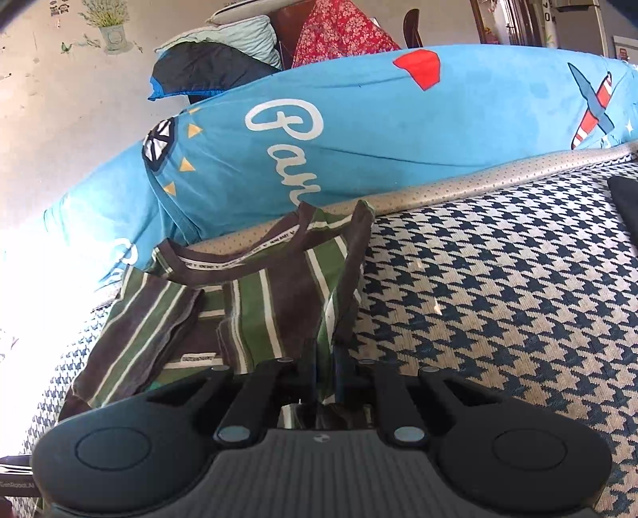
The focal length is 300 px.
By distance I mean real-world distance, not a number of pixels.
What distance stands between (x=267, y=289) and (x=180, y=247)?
0.521ft

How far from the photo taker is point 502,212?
0.832 ft

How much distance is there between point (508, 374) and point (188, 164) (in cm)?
37.5

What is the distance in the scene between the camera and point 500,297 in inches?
7.49

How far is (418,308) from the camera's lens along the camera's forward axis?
0.680 ft

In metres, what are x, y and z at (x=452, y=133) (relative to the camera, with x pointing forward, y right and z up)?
(0.295, 0.154, 0.167)

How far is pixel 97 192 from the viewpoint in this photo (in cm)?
33.0

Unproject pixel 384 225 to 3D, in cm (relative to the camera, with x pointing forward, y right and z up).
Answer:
(29.0, 6.3, 5.1)

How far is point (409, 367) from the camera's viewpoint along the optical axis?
0.178 metres

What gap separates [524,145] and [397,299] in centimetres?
28.7

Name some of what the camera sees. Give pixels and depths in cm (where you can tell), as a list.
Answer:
- pale wall [59, 99]
- dark blue pillow [207, 73]: 88.9 cm
- long bright blue cushion [359, 131]: 30.0 cm
- red flowered cloth [338, 36]: 80.1 cm

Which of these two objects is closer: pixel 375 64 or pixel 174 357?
pixel 174 357

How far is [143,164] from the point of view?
12.37 inches

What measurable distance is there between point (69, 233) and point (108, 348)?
0.806 ft

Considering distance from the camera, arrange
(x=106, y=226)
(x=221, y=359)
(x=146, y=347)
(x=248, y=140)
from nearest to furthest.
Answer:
(x=221, y=359), (x=146, y=347), (x=248, y=140), (x=106, y=226)

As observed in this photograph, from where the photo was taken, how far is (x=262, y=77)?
94.4 cm

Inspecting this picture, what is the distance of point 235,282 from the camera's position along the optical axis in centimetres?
27.8

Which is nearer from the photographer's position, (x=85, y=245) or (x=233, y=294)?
(x=233, y=294)
